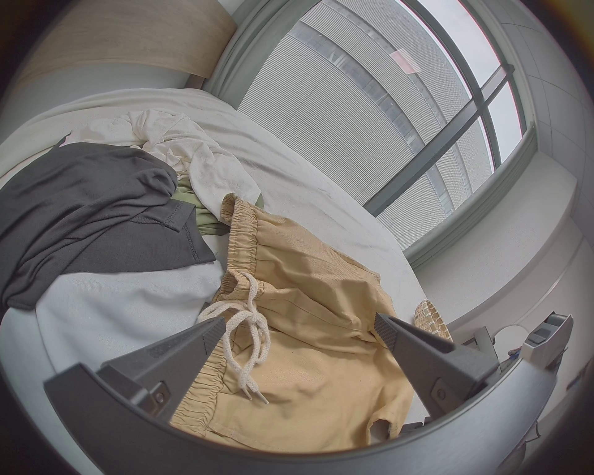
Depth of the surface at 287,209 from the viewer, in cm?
37.6 cm.

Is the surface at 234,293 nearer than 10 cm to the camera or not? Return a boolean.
False

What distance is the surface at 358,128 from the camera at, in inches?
39.9 in.

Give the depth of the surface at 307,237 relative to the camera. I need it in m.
0.199 m.

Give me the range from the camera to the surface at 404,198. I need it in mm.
1300 mm.

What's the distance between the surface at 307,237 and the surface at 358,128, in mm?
1245 mm.

